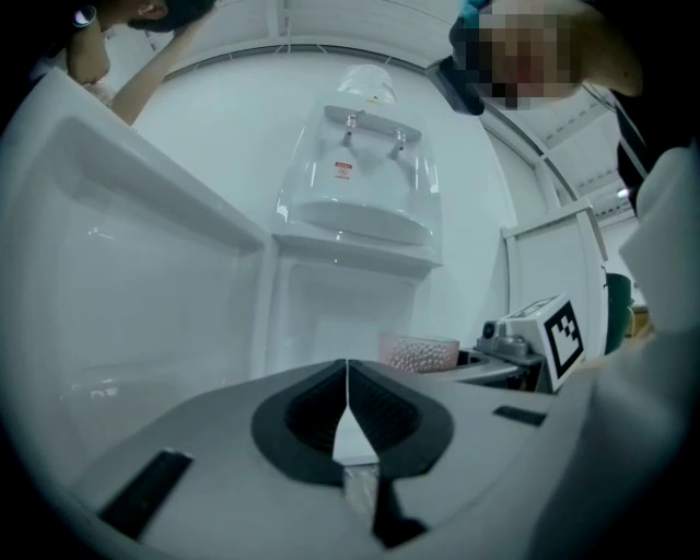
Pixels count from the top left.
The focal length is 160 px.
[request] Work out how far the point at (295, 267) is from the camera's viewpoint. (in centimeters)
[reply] 26.7 centimetres
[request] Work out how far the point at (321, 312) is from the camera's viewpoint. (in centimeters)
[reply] 41.4 centimetres
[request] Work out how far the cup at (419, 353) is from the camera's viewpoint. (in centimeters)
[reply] 11.2 centimetres
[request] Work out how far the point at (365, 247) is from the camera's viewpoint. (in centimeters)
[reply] 24.2 centimetres
